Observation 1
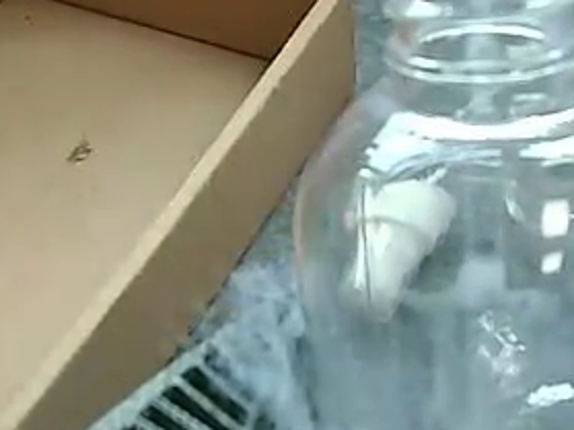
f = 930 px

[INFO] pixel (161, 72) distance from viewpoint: 31 centimeters.
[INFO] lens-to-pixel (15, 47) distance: 33 centimeters.
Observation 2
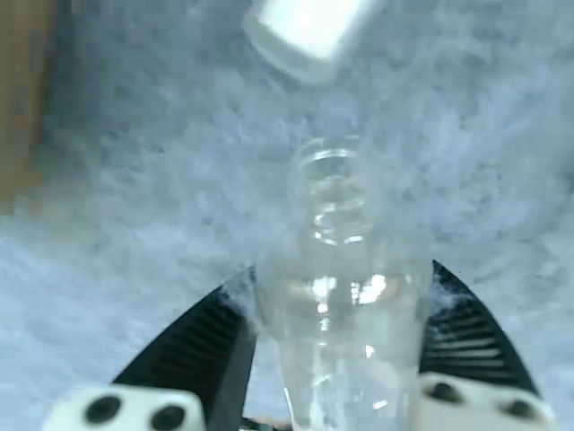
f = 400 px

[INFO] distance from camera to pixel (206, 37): 8 centimeters.
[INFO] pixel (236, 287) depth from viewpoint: 12 centimeters.
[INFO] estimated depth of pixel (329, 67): 8 centimeters.
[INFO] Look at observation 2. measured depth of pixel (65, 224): 12 centimeters.
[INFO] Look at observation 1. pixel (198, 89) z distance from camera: 31 centimeters.
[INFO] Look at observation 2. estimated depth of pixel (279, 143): 9 centimeters.
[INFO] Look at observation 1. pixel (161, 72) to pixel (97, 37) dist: 3 centimeters.
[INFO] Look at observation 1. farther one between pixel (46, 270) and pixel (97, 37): Pixel (97, 37).
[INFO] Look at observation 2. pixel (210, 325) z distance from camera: 10 centimeters.
